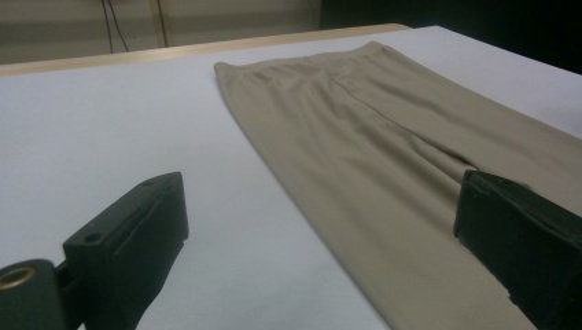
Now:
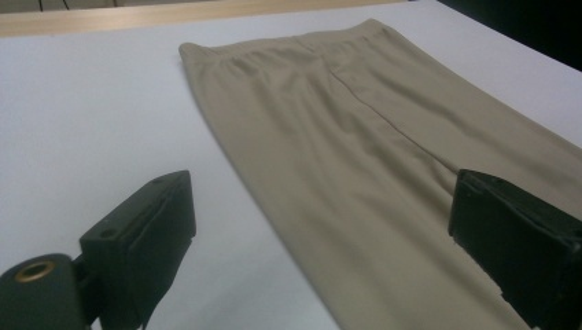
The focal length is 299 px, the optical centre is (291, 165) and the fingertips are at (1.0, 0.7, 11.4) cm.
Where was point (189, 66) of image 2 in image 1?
[220, 78]
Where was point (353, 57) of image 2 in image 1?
[353, 69]
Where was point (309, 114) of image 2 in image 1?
[310, 107]
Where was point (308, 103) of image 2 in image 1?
[311, 100]
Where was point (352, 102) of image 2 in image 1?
[348, 99]
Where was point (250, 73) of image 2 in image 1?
[266, 81]
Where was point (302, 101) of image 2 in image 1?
[306, 98]
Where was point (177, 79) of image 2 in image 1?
[211, 87]
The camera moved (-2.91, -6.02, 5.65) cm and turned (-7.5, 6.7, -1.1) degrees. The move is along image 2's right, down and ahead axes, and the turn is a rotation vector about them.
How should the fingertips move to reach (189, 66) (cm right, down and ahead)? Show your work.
In image 1: (220, 78)
Lens distortion: small
With the camera's turn undone = (220, 78) rotated by (7.5, -6.7, 1.1) degrees = (179, 28)
Shift in y = 28 − 66 = -38 px
Pixels from centre = 28 − 165 = -137 px
Depth = (focal length × move down − pixels from centre × move ahead) ÷ shift = (299 × (-6.02) − (-137) × 5.65) ÷ (-38) = (-1799.98 − (-774.05)) ÷ (-38) = -1025.93 ÷ (-38) = 27.0 cm
Right of the camera = (x − centre x) × depth ÷ focal length = (189 − 291) × 27.0 ÷ 299 = -9.2 cm
Down from the camera = (y − centre y) × depth ÷ focal length = (66 − 165) × 27.0 ÷ 299 = -8.9 cm
Offset = (right, down, depth) − fingertips = (-9.2, -8.9, 27.0) − (1.0, 0.7, 11.4) = (-10.2, -9.6, 15.6) cm
Between the fingers? no
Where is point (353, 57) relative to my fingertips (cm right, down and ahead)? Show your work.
In image 1: (353, 69)
Lens distortion: small
With the camera's turn undone = (353, 69) rotated by (7.5, -6.7, 1.1) degrees = (322, 27)
Shift in x = 322 − 353 = -31 px
Pixels from centre = 322 − 291 = 31 px
Depth = (focal length × move right − pixels from centre × move ahead) ÷ shift = (299 × (-2.91) − 31 × 5.65) ÷ (-31) = (-870.09 − 175.15) ÷ (-31) = -1045.24 ÷ (-31) = 33.7 cm
Right of the camera = (x − centre x) × depth ÷ focal length = (353 − 291) × 33.7 ÷ 299 = 7.0 cm
Down from the camera = (y − centre y) × depth ÷ focal length = (57 − 165) × 33.7 ÷ 299 = -12.2 cm
Offset = (right, down, depth) − fingertips = (7.0, -12.2, 33.7) − (1.0, 0.7, 11.4) = (6.0, -12.9, 22.3) cm
Between the fingers? no
